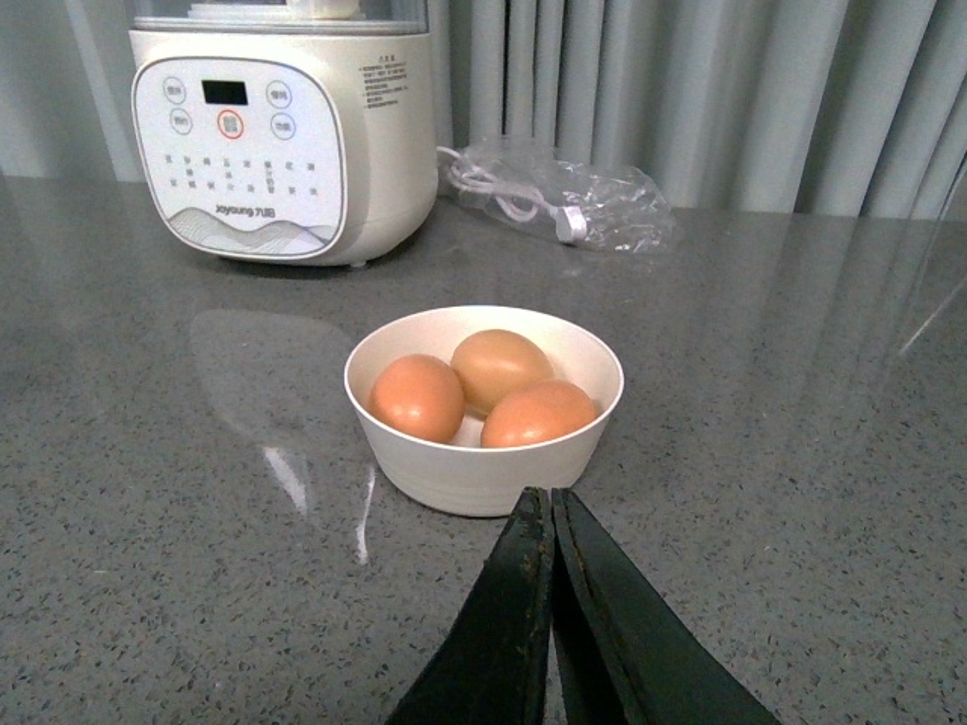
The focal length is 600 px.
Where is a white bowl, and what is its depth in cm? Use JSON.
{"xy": [458, 476], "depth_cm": 22.5}
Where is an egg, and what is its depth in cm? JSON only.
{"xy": [417, 393], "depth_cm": 25.8}
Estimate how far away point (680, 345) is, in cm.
38.7
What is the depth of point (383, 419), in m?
0.26
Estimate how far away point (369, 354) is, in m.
0.28
